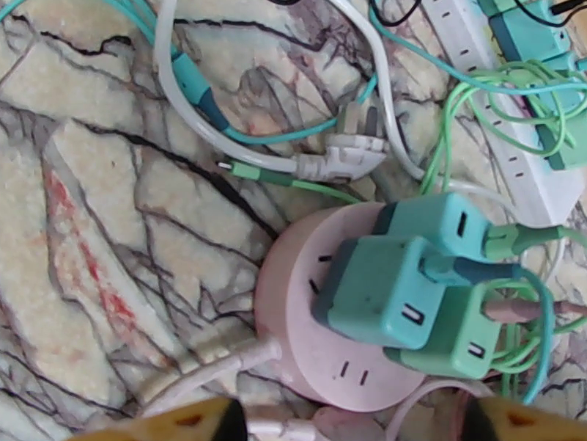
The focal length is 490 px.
(1) Which is farther from the gripper's fingertips, the teal plug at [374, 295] or the pink socket?
A: the pink socket
B: the teal plug
Solution: A
(2) Is the gripper positioned left of the white power strip?
A: No
B: Yes
Solution: B
(3) Moving forward 600 mm, would the gripper's fingertips go farther than the white power strip?
A: Yes
B: No
Solution: A
(4) Judging by the image, which way, down or up, should the white power strip go to reach the pink socket?
A: up
B: down
Solution: B
